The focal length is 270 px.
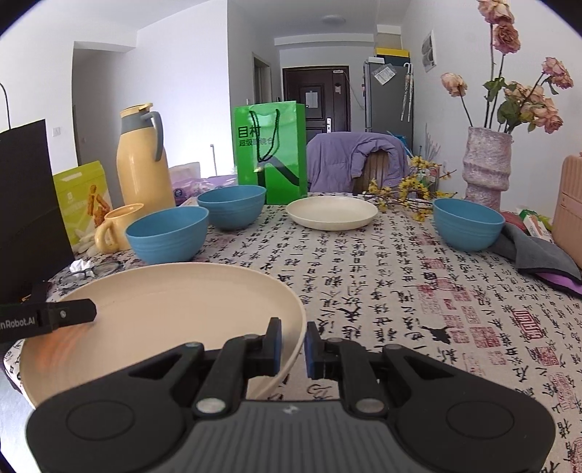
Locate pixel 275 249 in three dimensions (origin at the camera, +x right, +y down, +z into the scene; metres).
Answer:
(-0.027, -0.024, 0.463)

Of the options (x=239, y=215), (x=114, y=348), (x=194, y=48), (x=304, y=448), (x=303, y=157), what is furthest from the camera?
(x=194, y=48)

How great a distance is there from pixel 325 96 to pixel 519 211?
4687 millimetres

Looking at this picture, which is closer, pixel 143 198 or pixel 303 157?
pixel 143 198

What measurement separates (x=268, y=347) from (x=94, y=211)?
708 mm

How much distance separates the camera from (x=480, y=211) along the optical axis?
0.453 metres

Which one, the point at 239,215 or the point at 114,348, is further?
the point at 239,215

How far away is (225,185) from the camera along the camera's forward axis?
0.738m

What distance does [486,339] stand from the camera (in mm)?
237

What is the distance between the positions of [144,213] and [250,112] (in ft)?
1.180

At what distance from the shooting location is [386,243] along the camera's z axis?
0.464 metres

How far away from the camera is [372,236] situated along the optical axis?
1.618 ft

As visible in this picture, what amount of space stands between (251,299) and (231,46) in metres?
3.273

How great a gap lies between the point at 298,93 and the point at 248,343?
5191 mm

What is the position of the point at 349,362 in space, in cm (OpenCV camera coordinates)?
(1.8, 3.1, 7.9)

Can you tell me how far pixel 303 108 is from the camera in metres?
0.631

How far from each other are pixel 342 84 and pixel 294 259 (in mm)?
4842

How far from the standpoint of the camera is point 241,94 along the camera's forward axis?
2733 mm

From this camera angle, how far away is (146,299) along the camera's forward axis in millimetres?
203

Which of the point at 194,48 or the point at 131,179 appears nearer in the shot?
the point at 131,179

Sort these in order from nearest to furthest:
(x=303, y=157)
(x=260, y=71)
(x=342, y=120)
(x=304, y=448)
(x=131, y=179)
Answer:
(x=304, y=448) → (x=131, y=179) → (x=303, y=157) → (x=260, y=71) → (x=342, y=120)

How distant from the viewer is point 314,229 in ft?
1.707

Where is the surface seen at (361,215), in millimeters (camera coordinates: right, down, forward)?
(157, -106, 588)
